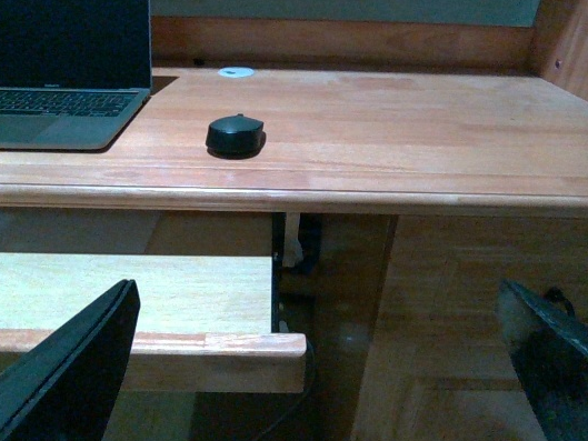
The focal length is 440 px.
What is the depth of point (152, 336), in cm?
33.1
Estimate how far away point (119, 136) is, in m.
0.52
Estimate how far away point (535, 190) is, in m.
0.42
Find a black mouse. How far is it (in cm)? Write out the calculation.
Location: (235, 138)
Opposite edges: (207, 136), (265, 136)
Span in the image = 265 - 207 = 58 px
Actual span ≈ 6.4 cm
Distance from the camera = focal length · actual span / span in the image = 440 · 6.4 / 58 = 48.6 cm
